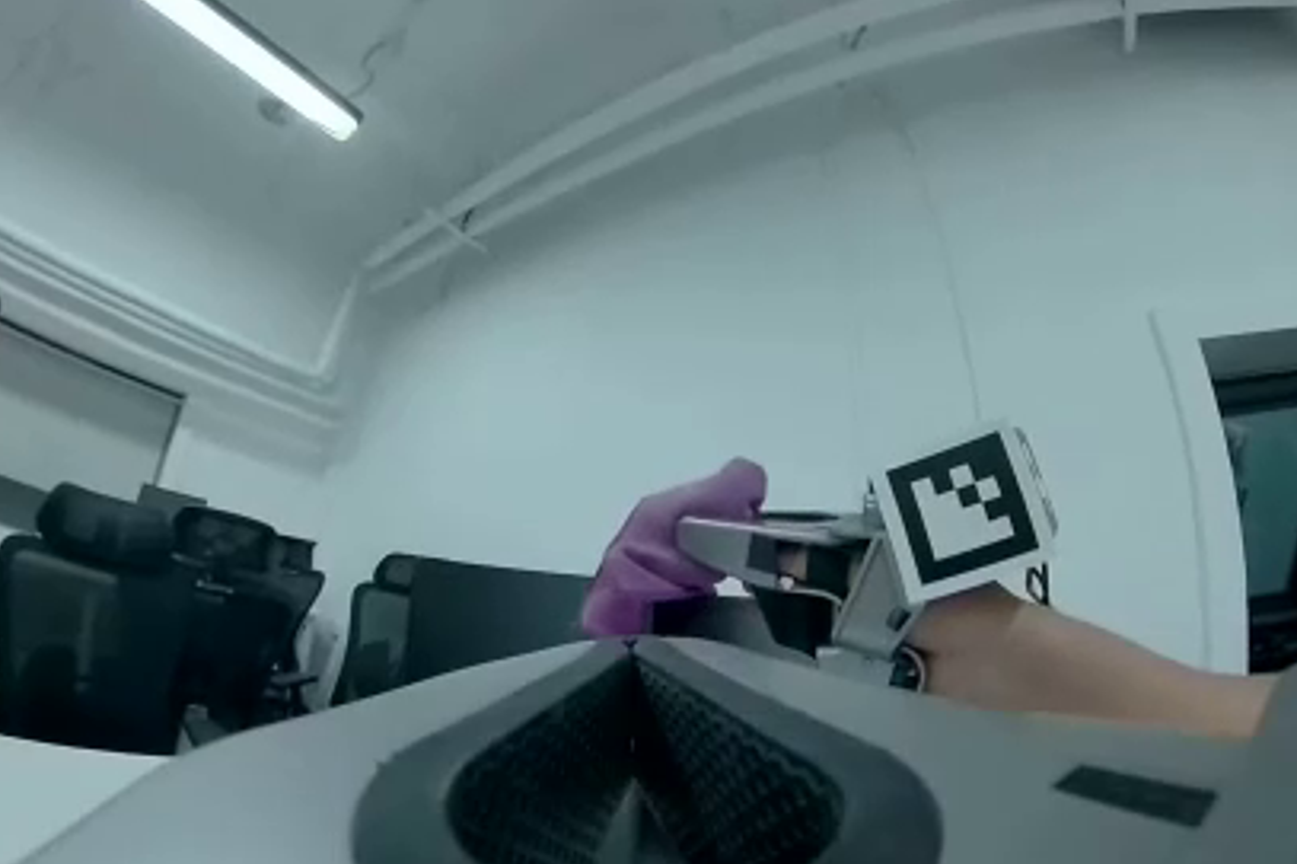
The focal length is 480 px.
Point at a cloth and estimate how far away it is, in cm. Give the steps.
Position in the image: (645, 572)
Opposite edges: (629, 521), (720, 579)
Span in pixels = √((720 − 629)² + (579 − 521)²) = 108 px
Actual span ≈ 6.8 cm
Depth = focal length × actual span / span in pixels = 480 × 6.8 / 108 = 30.2 cm
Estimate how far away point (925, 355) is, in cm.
123.6
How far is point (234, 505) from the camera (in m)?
2.529
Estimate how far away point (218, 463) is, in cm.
250.2
